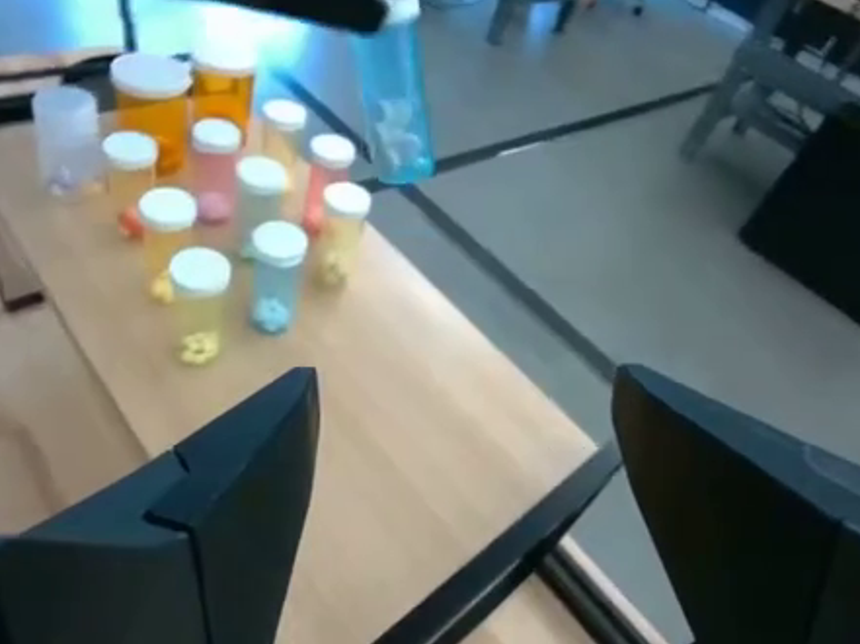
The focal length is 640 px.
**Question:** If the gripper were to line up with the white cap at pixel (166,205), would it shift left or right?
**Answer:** left

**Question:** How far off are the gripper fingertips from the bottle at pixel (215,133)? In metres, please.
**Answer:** 0.298

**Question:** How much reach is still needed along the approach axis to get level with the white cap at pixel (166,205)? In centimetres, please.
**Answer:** 20.7

